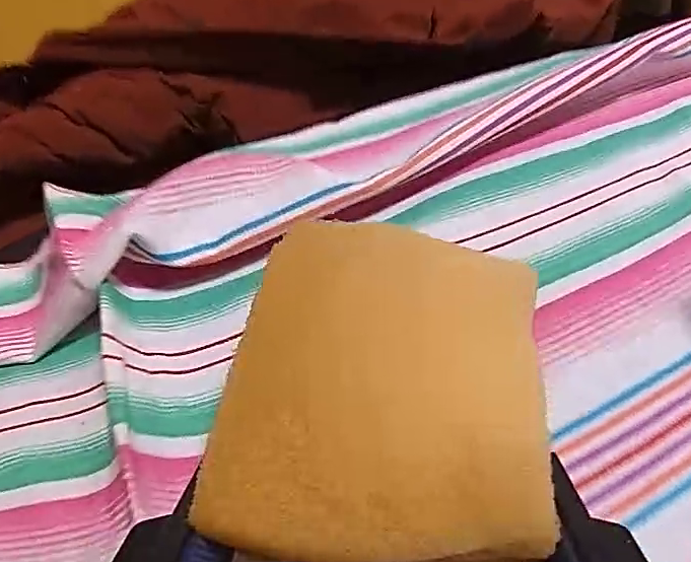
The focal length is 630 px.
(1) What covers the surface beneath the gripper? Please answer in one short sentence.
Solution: The surface is covered by a striped cloth in white, green, pink and other colors.
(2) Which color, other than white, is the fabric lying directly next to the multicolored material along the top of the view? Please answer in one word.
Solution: Brown
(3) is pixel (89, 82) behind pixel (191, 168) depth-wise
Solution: yes
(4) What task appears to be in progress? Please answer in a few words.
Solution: Gripping or moving a soft object
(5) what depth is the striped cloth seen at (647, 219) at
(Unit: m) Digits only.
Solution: 0.201
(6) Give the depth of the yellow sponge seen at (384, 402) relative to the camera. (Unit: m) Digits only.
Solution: 0.094
